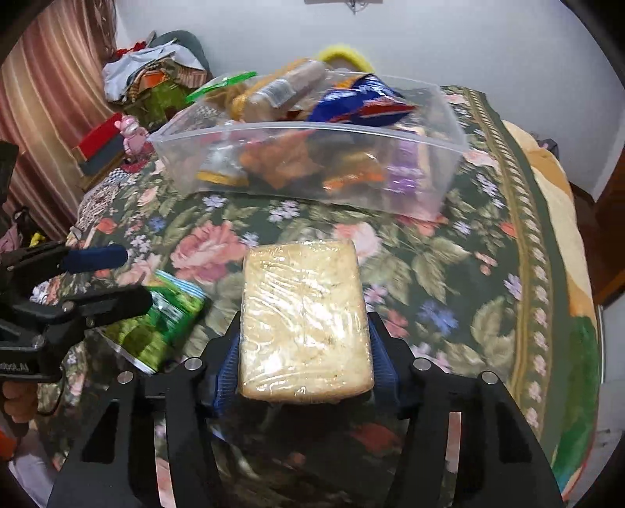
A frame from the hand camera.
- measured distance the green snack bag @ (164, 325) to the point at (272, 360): 78 mm
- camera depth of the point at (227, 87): 180 mm
